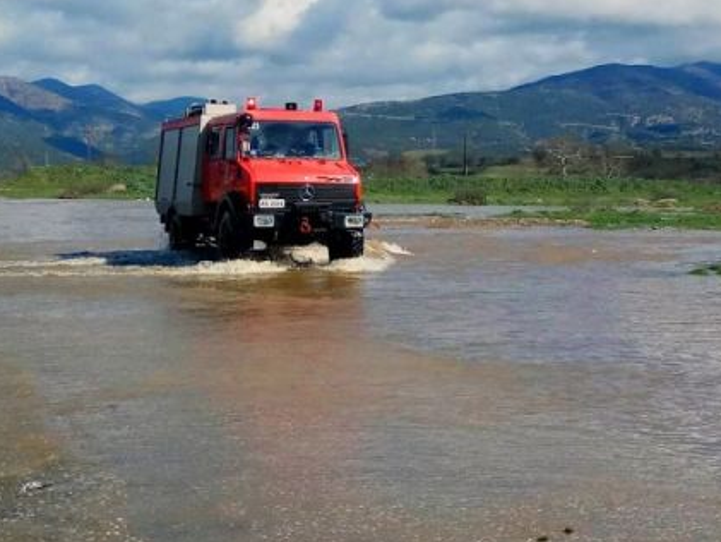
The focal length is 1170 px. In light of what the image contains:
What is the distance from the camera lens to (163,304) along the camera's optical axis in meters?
14.7

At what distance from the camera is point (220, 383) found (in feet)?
30.0

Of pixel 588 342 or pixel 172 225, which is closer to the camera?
pixel 588 342

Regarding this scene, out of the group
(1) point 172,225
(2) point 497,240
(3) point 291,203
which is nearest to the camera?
(3) point 291,203

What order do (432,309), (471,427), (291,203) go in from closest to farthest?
(471,427), (432,309), (291,203)

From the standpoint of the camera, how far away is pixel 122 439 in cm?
709

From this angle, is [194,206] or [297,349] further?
[194,206]

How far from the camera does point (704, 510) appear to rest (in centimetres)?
579

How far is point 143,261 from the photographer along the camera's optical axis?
2187cm

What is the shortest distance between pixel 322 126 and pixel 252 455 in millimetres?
13151

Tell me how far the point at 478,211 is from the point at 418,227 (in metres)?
13.6

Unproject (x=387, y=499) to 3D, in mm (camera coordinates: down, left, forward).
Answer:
(1138, -135, 5869)

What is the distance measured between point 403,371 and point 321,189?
9.26 meters

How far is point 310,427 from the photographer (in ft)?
24.6

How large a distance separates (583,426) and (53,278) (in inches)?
475

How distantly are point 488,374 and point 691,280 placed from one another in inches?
381

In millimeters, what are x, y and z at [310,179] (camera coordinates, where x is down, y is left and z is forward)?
(-1469, 796, 18681)

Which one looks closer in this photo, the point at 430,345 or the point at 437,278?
the point at 430,345

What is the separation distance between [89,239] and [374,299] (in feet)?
50.0

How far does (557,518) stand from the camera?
18.4ft

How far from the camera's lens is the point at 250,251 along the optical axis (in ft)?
64.1

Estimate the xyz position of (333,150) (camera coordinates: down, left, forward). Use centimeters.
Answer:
(-202, 46, 1945)

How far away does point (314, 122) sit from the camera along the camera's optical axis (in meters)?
19.4
